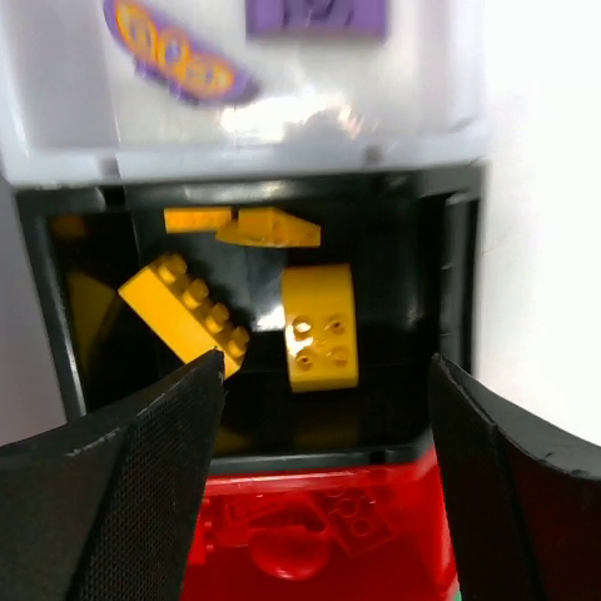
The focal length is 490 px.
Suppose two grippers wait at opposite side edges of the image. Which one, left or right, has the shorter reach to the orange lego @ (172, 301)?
left
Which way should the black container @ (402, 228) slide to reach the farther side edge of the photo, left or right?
left
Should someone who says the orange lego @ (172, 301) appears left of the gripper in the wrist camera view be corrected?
no
